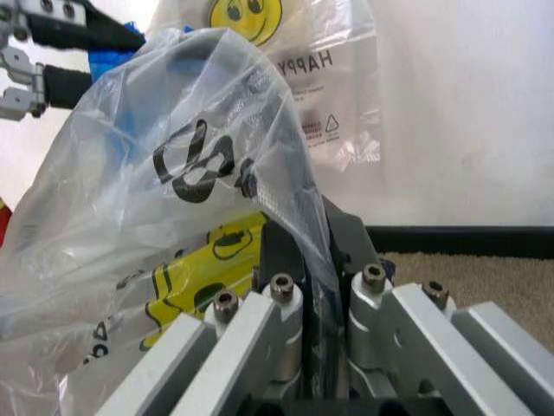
the surface at (214, 202) depth (from camera) - 4.7 in
the surface at (146, 292) distance from lens - 5.4 in
the surface at (411, 29) distance from viewpoint - 14.1 in
the surface at (170, 68) depth from viewpoint - 4.7 in
the surface at (152, 314) distance to camera - 5.4 in
nearer item, the surface at (312, 55) vs the surface at (280, 118) - The surface at (280, 118)
